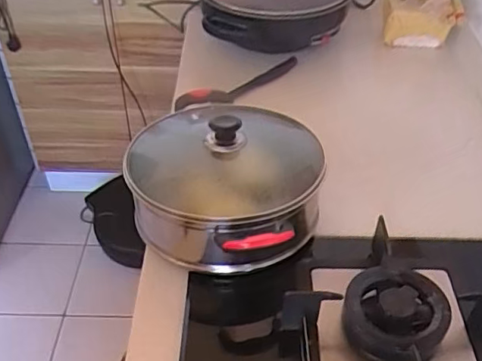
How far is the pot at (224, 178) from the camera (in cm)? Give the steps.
Edges: (122, 173), (324, 173)
Actual size ≈ 27.3 cm
Apparent size = 324 - 122 = 202 px
Focal length ≈ 540 px
Depth = focal length · actual size / apparent size = 540 · 27.3 / 202 = 73.0 cm
